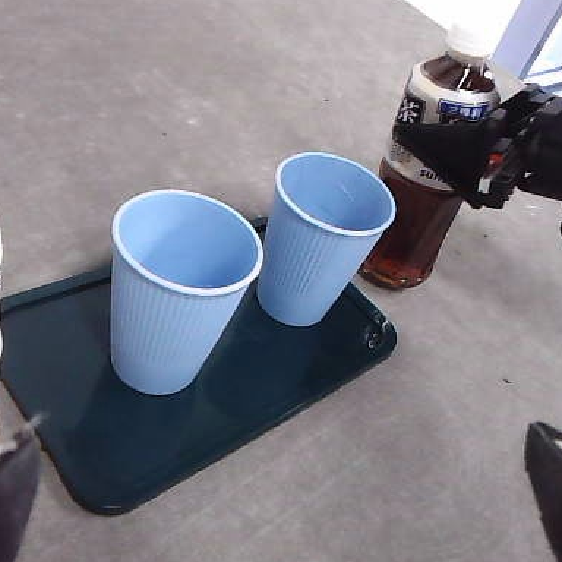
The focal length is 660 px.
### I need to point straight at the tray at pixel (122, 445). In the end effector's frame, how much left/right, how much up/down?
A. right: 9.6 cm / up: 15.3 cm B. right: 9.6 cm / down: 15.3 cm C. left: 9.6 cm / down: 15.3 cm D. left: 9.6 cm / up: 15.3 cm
C. left: 9.6 cm / down: 15.3 cm

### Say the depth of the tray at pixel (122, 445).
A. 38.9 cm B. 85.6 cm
A. 38.9 cm

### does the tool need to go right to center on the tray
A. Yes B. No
B. No

